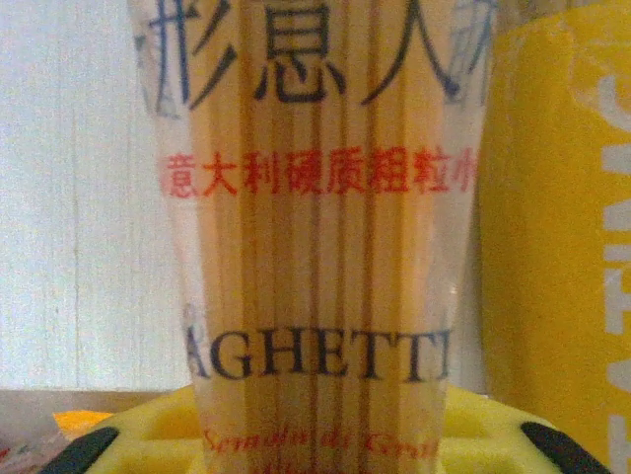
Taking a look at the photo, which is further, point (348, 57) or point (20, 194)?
point (20, 194)

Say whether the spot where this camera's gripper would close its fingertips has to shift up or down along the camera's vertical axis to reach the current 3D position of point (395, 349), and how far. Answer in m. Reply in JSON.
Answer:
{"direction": "up", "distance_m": 0.020}

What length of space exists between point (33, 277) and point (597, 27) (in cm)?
15.4

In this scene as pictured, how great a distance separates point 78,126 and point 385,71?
3.81 inches

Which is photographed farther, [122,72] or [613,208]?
[122,72]

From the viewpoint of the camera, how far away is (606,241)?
8.0 cm

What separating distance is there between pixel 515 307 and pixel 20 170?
13.7cm

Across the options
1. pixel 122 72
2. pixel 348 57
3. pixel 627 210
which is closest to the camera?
pixel 348 57

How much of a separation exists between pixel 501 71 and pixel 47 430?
22.8 centimetres

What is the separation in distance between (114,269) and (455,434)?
0.10m

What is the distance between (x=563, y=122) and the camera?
0.275 feet

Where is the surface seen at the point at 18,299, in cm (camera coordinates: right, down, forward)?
(-8.4, 1.8, 11.0)

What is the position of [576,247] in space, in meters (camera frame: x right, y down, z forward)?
(0.057, 0.002, 0.082)

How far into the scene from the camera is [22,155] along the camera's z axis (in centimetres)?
10.8

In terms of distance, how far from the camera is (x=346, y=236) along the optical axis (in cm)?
5.3

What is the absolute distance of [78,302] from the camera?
111 mm

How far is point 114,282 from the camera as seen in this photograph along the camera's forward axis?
0.11 metres

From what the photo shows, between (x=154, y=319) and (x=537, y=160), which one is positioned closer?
(x=537, y=160)

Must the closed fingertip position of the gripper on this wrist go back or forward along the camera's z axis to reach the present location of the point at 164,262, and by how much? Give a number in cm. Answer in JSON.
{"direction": "forward", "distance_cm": 1.8}

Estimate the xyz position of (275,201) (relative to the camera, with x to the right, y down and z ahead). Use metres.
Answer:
(-0.005, -0.005, 0.053)

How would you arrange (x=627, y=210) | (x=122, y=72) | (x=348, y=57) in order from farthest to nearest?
(x=122, y=72), (x=627, y=210), (x=348, y=57)

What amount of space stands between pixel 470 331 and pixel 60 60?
0.14 meters

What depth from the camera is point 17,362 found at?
11.1 centimetres

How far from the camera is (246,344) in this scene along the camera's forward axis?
0.06 m

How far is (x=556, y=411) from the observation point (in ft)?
0.28

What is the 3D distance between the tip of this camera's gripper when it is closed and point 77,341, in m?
0.07

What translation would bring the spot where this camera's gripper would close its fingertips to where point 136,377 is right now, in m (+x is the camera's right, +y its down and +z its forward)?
(-0.052, 0.005, 0.019)
